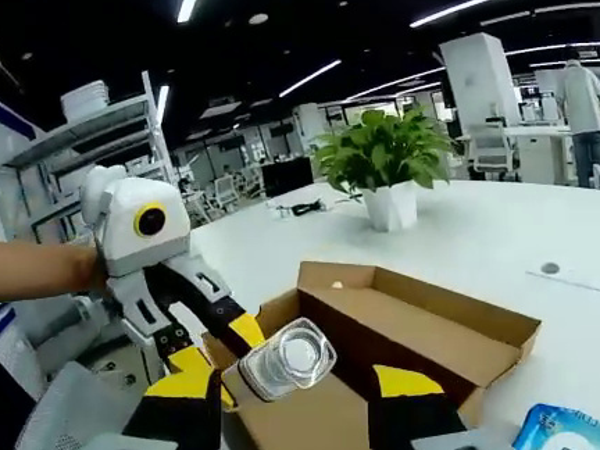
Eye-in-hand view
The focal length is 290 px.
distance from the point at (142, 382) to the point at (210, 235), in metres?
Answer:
1.12
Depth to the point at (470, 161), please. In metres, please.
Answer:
3.04
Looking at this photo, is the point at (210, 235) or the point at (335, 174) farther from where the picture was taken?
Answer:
point at (210, 235)
